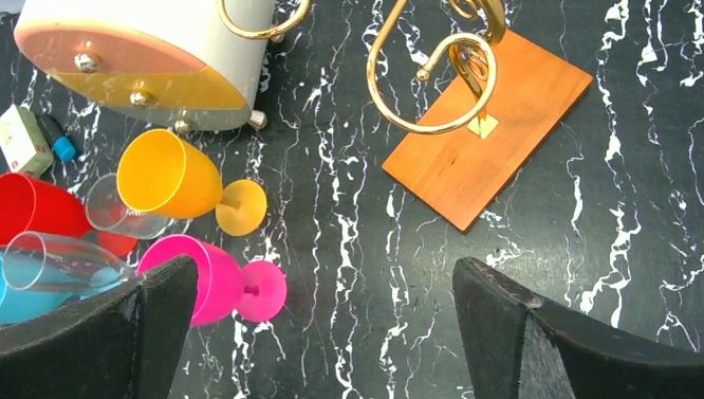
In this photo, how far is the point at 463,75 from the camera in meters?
0.42

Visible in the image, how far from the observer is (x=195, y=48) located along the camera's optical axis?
1.400 feet

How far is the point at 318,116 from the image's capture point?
593 mm

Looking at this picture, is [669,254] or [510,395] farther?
[669,254]

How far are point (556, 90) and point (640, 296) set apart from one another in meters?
0.22

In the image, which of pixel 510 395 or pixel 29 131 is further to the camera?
pixel 29 131

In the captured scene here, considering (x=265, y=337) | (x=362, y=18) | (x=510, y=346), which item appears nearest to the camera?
(x=510, y=346)

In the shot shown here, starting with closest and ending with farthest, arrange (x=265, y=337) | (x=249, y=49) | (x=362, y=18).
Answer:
1. (x=249, y=49)
2. (x=265, y=337)
3. (x=362, y=18)

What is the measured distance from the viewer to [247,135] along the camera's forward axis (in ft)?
2.03

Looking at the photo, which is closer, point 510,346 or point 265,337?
point 510,346

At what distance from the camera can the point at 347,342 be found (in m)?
0.51

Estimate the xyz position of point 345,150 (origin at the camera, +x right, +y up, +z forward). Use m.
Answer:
(-0.009, 0.060, 0.570)

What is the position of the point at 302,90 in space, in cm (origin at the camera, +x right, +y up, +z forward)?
(-6.5, 14.4, 61.0)

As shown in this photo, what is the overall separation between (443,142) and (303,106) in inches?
7.75

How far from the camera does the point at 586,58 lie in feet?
1.67

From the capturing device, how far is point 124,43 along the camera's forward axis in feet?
1.34

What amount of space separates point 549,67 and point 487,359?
46.1 cm

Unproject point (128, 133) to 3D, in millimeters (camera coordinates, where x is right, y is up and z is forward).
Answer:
(-336, 98, 683)

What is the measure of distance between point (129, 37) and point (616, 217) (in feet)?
1.62

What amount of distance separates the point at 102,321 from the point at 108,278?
45.3 centimetres

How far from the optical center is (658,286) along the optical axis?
436 mm

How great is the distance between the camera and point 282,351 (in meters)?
0.53

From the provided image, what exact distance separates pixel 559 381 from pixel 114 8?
0.45m
